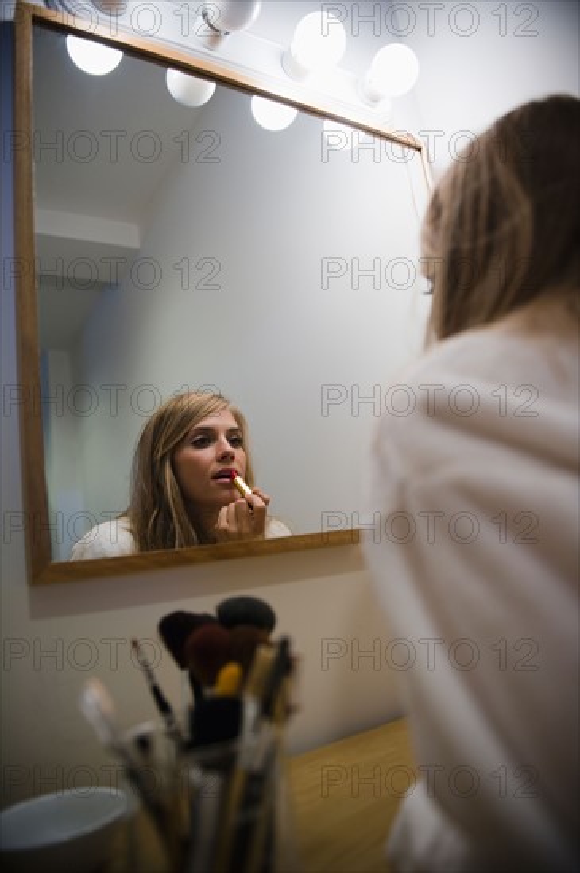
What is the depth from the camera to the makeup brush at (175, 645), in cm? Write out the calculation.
Edges: (209, 614), (193, 702)
Actual size across the line of sight ≈ 9.1 cm
Apparent size = √((209 − 193)² + (702 − 614)²) = 89 px
Focal length ≈ 490 px
Distance = focal length × actual size ÷ apparent size = 490 × 9.1 ÷ 89 = 50.1 cm
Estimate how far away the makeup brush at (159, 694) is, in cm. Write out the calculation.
Edges: (133, 638), (181, 745)
Actual size across the line of sight ≈ 11.2 cm
Apparent size = √((181 − 133)² + (745 − 638)²) = 117 px
Distance = focal length × actual size ÷ apparent size = 490 × 11.2 ÷ 117 = 46.9 cm
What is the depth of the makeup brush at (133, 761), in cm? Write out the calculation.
Edges: (88, 680), (179, 872)
Actual size across the line of sight ≈ 15.5 cm
Apparent size = √((179 − 88)² + (872 − 680)²) = 212 px
Distance = focal length × actual size ÷ apparent size = 490 × 15.5 ÷ 212 = 35.8 cm
